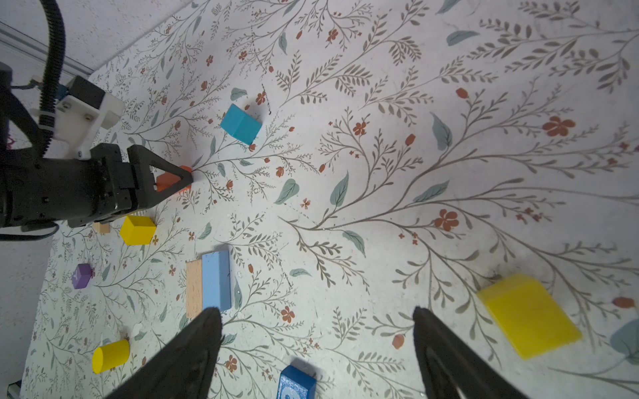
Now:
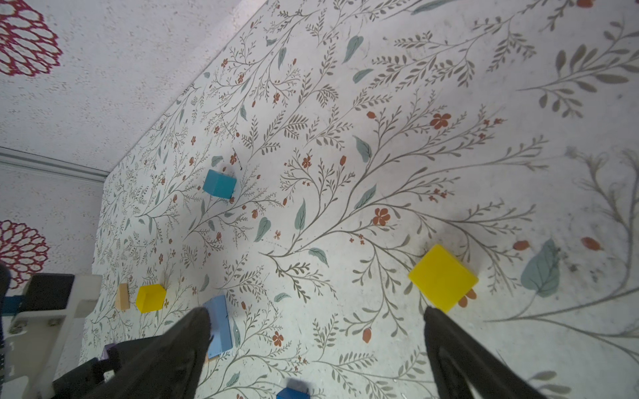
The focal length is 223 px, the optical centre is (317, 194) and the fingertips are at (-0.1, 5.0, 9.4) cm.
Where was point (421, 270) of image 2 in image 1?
[501, 299]
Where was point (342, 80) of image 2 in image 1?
[431, 37]
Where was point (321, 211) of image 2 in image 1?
[368, 192]
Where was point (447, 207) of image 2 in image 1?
[537, 233]
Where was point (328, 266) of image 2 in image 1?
[365, 256]
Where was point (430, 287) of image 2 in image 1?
[514, 324]
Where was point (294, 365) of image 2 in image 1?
[303, 346]
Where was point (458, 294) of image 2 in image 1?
[550, 344]
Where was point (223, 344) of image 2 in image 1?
[221, 301]
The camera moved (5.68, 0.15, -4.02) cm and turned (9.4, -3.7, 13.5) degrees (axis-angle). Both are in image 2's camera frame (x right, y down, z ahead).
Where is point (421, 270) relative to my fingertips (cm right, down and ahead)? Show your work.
Match in image 1: (501, 299)
Lens distortion: small
Corrected for the turn = (501, 299) rotated by (-9.4, 3.7, -13.5) degrees = (571, 299)
Parallax in x = 571 - 421 = 150 px
Pixels from centre = 571 - 317 = 254 px
Depth = (focal length * move right - pixels from centre * move ahead) / parallax = (223 * 5.68 - 254 * (-4.02)) / 150 = (1266.64 - (-1021.08)) / 150 = 2287.72 / 150 = 15.3 cm
Right of the camera: about 7.1 cm
Down from the camera: about 4.9 cm
From the fingertips = (right, down, depth) - fingertips = (7.1, 4.9, 15.3) - (-0.1, 5.0, 9.4) = (7.2, -0.1, 5.9) cm
Between the fingers? no
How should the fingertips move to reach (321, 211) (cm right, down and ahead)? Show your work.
Match in image 1: (368, 192)
Lens distortion: small
Corrected for the turn = (368, 192) rotated by (-9.4, 3.7, -13.5) degrees = (386, 215)
Parallax in x = 386 - 321 = 65 px
Pixels from centre = 386 - 317 = 69 px
Depth = (focal length * move right - pixels from centre * move ahead) / parallax = (223 * 5.68 - 69 * (-4.02)) / 65 = (1266.64 - (-277.38)) / 65 = 1544.02 / 65 = 23.8 cm
Right of the camera = (x - centre x) * depth / focal length = (321 - 317) * 23.8 / 223 = 0.4 cm
Down from the camera = (y - centre y) * depth / focal length = (211 - 194) * 23.8 / 223 = 1.8 cm
From the fingertips = (right, down, depth) - fingertips = (0.4, 1.8, 23.8) - (-0.1, 5.0, 9.4) = (0.5, -3.2, 14.4) cm
Between the fingers? no
